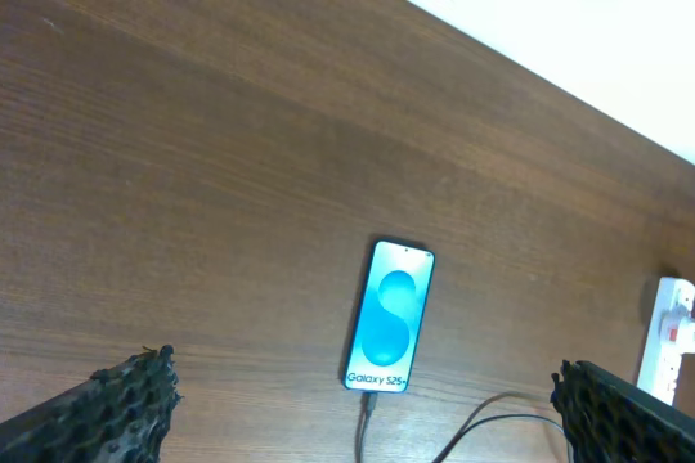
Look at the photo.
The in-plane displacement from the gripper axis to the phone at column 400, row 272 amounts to 1.1 inches to the right and 6.4 inches down.
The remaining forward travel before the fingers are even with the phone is 12.3 inches.
